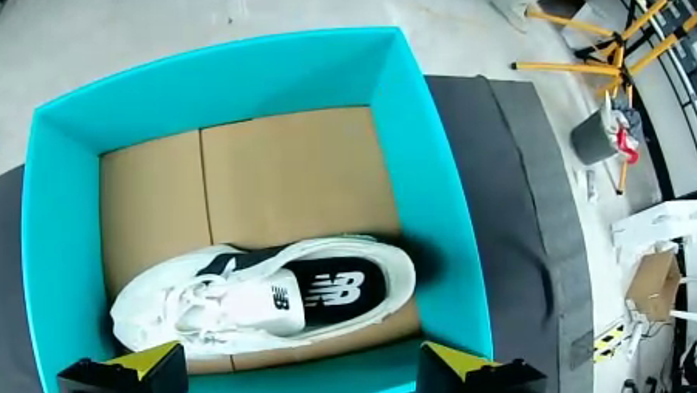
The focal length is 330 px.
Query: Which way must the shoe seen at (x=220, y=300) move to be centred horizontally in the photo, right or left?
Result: right
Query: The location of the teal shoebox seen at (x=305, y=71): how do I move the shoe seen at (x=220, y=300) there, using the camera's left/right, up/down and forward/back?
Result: right by 7.0 cm / up by 21.4 cm / forward by 3.8 cm
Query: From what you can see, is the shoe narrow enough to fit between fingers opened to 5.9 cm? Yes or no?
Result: no
